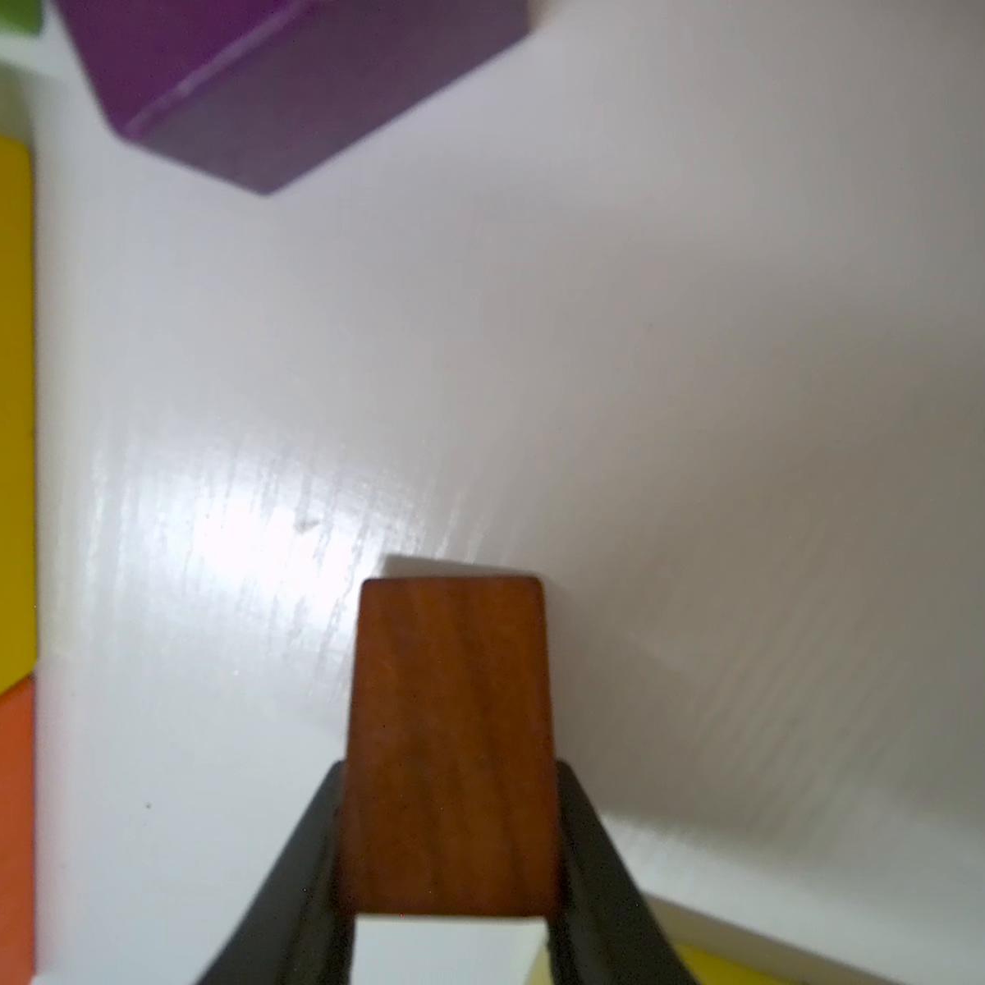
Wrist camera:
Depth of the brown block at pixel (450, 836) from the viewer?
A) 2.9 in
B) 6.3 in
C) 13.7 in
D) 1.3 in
A
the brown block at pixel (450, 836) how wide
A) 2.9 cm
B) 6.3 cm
A
